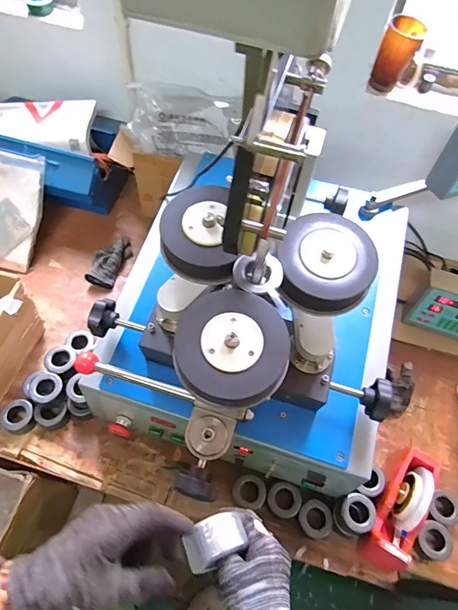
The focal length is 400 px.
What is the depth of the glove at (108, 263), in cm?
101.8
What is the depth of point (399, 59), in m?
0.781
